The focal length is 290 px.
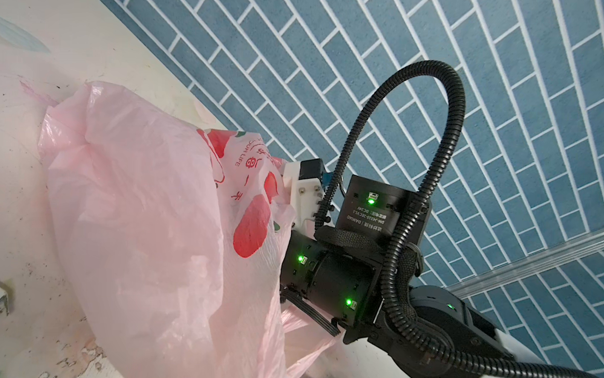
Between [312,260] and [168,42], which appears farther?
[168,42]

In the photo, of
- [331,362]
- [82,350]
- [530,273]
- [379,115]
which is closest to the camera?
[82,350]

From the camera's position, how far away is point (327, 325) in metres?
0.222

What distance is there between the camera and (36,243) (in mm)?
199

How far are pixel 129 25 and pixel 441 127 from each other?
614mm

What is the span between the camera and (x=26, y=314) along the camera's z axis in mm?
170

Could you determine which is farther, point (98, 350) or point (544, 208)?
point (544, 208)

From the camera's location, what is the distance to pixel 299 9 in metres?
0.516

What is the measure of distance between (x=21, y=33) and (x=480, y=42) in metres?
0.653

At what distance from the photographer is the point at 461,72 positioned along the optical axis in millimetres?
584

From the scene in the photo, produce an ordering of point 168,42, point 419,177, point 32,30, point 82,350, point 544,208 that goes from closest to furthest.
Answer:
point 82,350 → point 32,30 → point 168,42 → point 419,177 → point 544,208

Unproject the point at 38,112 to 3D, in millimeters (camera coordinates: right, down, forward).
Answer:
(-268, -74, 263)

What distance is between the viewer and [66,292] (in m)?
0.198

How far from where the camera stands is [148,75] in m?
0.460

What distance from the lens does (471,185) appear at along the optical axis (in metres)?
0.723

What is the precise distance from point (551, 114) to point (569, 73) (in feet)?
0.223

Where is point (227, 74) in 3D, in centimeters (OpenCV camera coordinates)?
(-14.7, -20.1, 56.2)

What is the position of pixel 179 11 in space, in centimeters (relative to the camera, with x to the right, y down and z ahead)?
(-21.4, -28.1, 50.3)

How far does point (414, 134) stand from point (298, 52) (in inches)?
11.07

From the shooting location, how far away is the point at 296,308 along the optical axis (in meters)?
0.237

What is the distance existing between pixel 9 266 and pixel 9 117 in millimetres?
142

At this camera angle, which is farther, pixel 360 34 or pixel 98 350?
pixel 360 34
